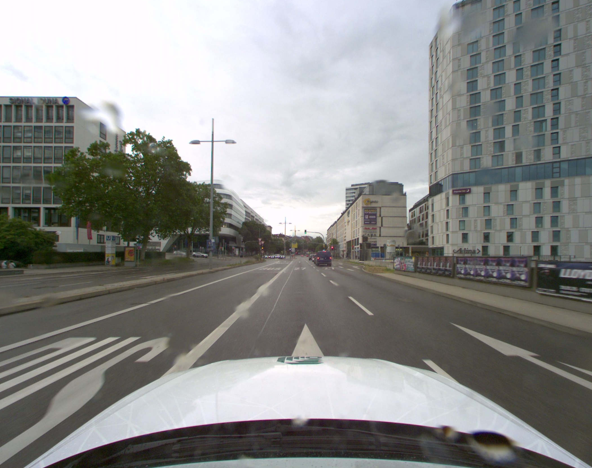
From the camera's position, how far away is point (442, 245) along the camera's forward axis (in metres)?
67.4

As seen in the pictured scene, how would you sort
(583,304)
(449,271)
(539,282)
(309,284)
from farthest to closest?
(309,284) → (449,271) → (539,282) → (583,304)

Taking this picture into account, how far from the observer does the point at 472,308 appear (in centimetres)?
768

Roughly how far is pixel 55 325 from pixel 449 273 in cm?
1365

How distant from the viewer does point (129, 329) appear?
19.1 feet

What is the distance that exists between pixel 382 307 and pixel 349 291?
329 centimetres

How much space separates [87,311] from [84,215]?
99.3ft

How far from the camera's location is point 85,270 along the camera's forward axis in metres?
28.2

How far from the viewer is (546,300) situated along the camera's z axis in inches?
286

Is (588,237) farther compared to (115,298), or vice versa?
(588,237)

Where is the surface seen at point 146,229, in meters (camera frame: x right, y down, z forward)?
(-19.19, -0.48, 35.21)

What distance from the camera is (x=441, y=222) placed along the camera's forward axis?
6827 cm

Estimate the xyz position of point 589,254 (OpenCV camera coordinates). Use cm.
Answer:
(5524, 389, 5148)

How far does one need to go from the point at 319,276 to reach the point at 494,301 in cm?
1104

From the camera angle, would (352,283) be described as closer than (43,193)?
Yes

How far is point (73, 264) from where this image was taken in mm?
32458

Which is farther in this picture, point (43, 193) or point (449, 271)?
point (43, 193)

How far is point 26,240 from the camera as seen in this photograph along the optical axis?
33.5m

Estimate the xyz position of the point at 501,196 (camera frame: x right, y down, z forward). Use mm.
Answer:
(43669, -7630, 58828)

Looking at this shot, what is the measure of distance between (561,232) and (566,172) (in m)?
11.6

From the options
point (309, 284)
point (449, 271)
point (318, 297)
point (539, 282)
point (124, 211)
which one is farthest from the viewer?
point (124, 211)

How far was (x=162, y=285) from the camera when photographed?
14.0 meters

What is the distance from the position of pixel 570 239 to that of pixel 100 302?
74.1 m
